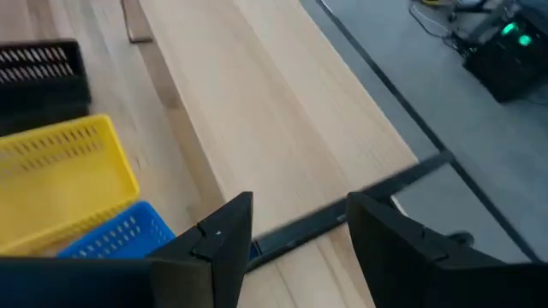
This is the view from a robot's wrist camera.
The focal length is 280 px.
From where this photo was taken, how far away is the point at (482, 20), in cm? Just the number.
256.5

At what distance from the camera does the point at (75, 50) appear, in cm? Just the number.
36.2

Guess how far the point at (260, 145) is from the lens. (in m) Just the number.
0.242

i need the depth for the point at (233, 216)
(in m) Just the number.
0.081

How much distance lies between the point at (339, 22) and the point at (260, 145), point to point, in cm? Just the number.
242.3

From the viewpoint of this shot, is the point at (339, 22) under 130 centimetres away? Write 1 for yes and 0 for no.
0

